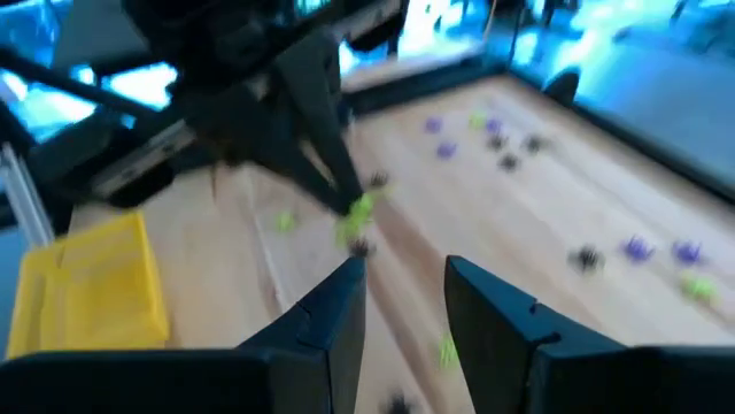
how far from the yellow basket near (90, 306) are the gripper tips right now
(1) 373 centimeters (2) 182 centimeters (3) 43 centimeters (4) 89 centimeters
3
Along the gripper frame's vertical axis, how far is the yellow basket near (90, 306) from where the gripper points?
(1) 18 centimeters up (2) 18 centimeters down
2
